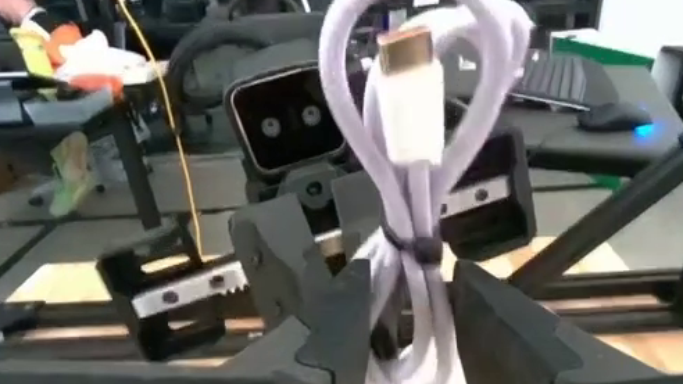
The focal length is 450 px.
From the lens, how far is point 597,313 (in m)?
0.425

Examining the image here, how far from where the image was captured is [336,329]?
0.069 metres

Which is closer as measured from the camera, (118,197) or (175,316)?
(175,316)

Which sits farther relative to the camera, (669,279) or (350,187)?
(669,279)

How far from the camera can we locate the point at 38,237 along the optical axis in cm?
238.2

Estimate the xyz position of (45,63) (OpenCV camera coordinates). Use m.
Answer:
(-1.147, -0.501, 1.826)

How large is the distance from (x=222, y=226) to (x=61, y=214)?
3.197 feet

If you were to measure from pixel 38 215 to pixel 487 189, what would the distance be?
9.938ft

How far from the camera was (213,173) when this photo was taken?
287.0 centimetres

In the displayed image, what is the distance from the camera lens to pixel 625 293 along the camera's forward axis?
1.485 feet

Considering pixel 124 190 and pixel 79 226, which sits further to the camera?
pixel 124 190

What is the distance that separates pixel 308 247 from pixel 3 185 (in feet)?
11.462

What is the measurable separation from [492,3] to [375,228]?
0.096 metres

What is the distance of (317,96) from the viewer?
0.645ft

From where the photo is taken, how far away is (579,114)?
0.761 m

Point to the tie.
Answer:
(426, 251)

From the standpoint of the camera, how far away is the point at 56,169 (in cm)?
243.5

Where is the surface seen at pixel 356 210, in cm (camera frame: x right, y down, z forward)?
(0.6, 0.7, 17.1)
